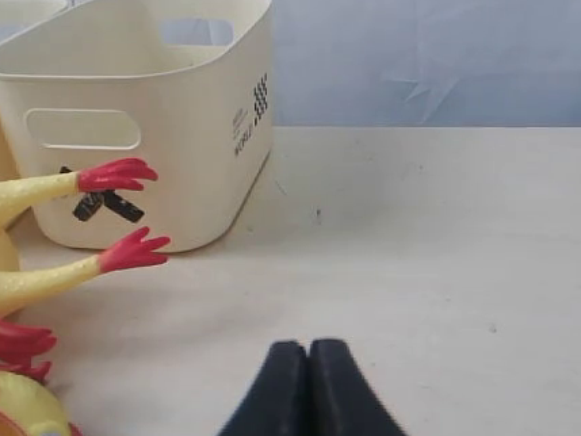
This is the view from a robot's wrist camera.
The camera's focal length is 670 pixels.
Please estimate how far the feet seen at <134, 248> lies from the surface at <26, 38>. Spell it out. Two hundred twenty-nine millimetres
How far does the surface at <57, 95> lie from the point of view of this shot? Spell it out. Four hundred thirty-four millimetres
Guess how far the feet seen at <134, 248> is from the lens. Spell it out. Four hundred four millimetres
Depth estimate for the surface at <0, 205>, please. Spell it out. Four hundred fourteen millimetres
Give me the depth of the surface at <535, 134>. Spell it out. Six hundred fifty-four millimetres
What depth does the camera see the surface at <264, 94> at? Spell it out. Five hundred eighty-three millimetres
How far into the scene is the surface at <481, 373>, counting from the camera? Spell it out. Three hundred seventy-nine millimetres
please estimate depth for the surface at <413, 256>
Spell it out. Four hundred eighty-four millimetres
